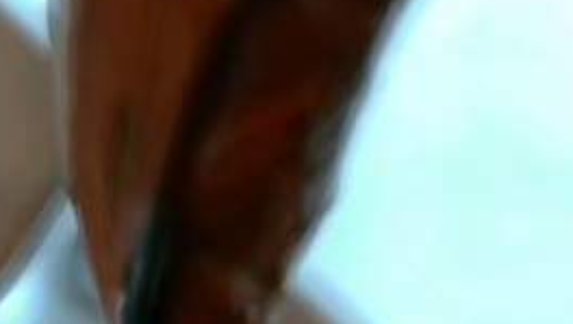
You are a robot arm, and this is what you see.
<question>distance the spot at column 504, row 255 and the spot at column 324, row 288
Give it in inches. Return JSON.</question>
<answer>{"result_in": 3.9}</answer>
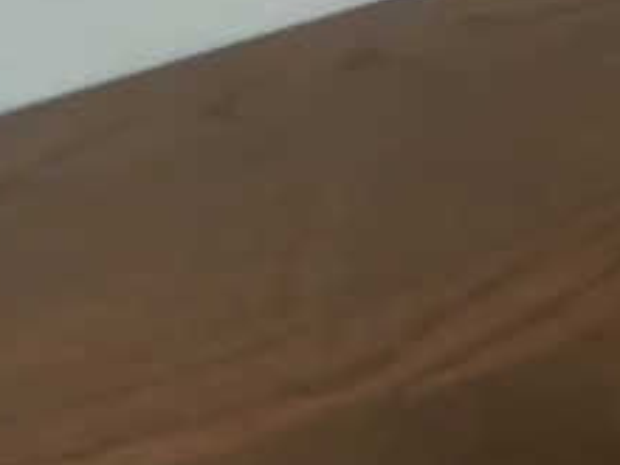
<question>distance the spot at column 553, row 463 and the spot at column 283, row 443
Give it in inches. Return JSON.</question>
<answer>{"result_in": 3.7}</answer>
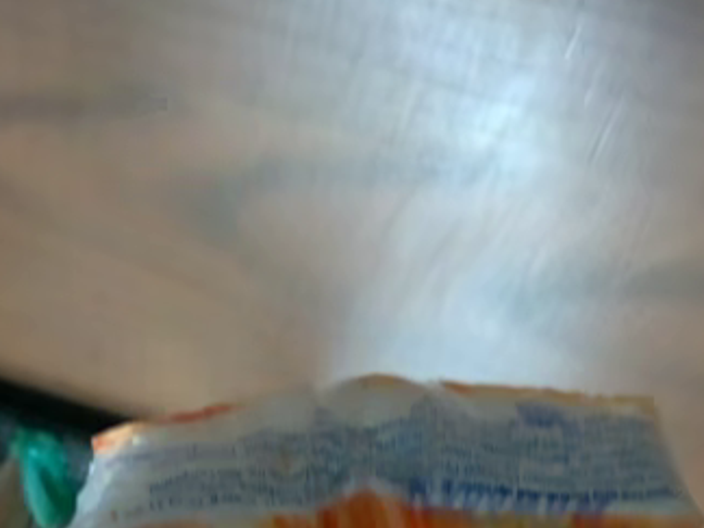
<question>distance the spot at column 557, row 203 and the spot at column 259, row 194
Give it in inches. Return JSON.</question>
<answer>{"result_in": 3.2}</answer>
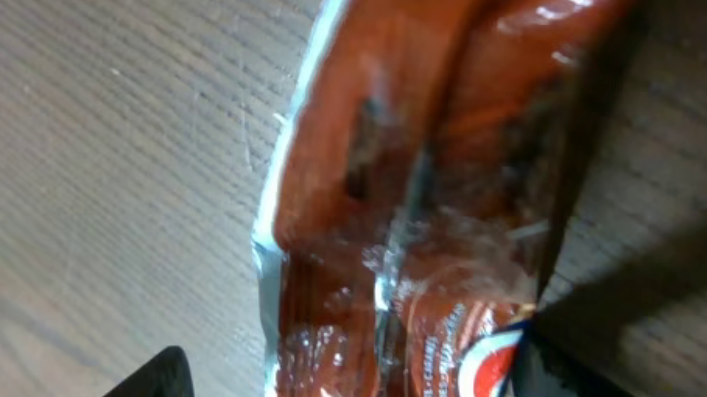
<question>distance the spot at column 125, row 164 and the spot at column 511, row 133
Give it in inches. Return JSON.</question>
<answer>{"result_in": 3.8}</answer>
